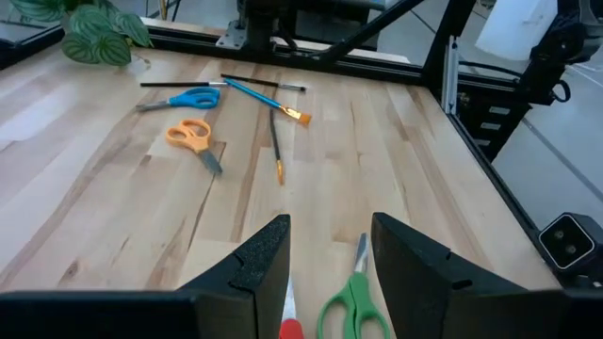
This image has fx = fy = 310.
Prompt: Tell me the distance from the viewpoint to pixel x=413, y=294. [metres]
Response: about 0.075 m

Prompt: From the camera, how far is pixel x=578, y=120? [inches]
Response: about 105.7 in

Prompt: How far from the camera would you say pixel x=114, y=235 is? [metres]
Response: about 0.270 m

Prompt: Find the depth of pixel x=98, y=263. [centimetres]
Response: about 24.9 cm

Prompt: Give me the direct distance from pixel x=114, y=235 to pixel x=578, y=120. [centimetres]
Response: about 359.6 cm

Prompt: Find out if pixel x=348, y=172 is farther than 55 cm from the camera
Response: no

